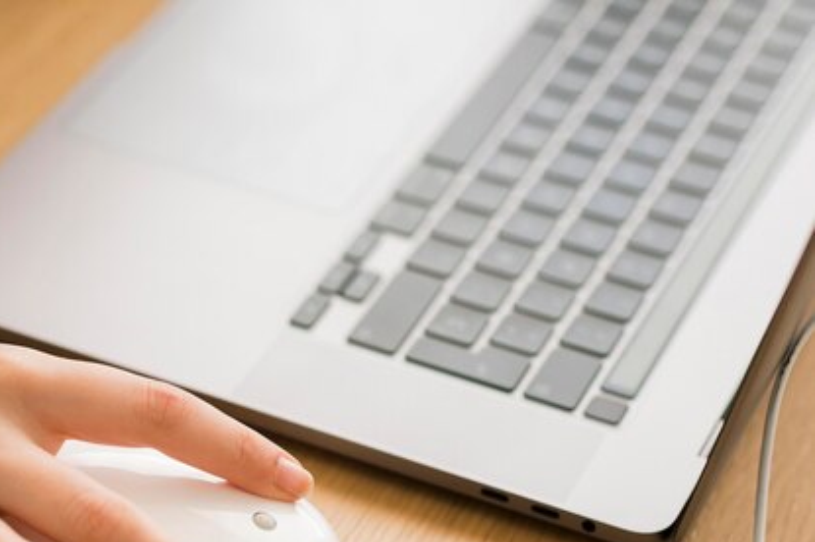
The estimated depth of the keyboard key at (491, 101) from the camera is 84.8 centimetres.
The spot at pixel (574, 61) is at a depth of 86.4 centimetres.
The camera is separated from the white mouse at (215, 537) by 66.5 centimetres.
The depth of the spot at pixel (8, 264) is 79.2 centimetres.
